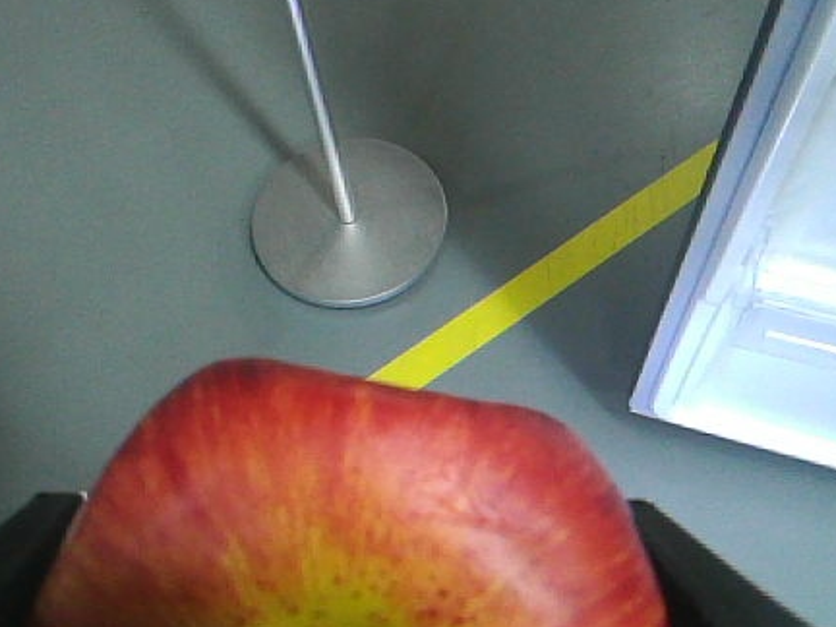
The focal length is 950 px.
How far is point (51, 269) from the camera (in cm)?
136.1
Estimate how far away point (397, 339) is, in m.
1.25
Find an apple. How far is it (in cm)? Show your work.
Pixel: (339, 598)
Edges: (41, 591), (656, 591)
Apparent span = 656 - 41 = 615 px
Physical span ≈ 6.1 cm
Depth = focal length · physical span / apparent span = 950 · 6.1 / 615 = 9.4 cm
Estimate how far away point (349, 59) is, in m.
1.50
